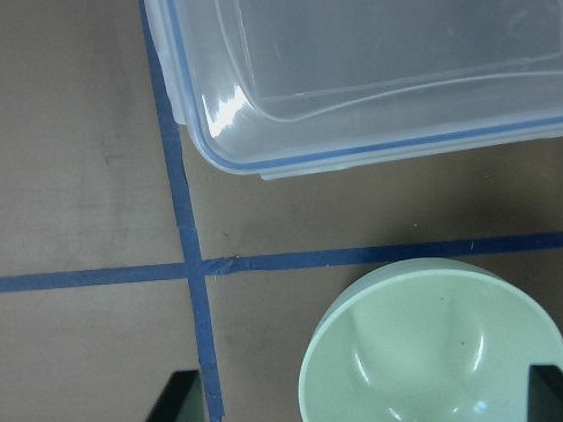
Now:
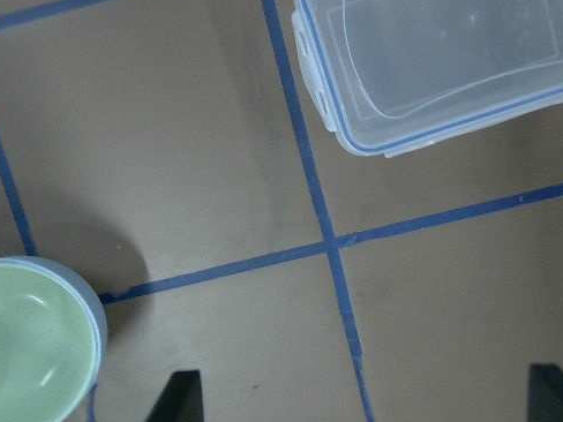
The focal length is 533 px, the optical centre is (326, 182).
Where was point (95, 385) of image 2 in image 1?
out of view
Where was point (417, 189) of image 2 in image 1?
[327, 212]
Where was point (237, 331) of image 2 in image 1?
[51, 364]
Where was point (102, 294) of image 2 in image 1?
out of view
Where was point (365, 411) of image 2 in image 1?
out of view
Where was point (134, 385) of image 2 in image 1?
out of view
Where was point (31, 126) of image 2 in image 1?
out of view
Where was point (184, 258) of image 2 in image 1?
out of view
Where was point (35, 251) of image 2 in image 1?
out of view
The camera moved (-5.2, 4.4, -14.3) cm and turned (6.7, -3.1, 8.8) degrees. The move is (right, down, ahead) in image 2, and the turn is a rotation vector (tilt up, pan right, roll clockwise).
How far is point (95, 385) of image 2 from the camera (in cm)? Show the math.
Match in image 1: out of view, so can't triangulate
Depth by eye ≈ 47.7 cm
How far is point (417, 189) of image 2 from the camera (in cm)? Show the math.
Match in image 1: (327, 212)
Lens distortion: small
With the camera's turn undone = (327, 212) rotated by (-6.7, 3.1, -8.8) degrees = (365, 272)
Disparity in y = 272 - 189 = 83 px
Pixels from centre = 272 - 182 = 90 px
Depth = (focal length * move down - pixels from centre * move ahead) / disparity = (533 * 4.4 - 90 * (-14.3)) / 83 = (2345.2 - (-1287)) / 83 = 3632.2 / 83 = 43.8 cm
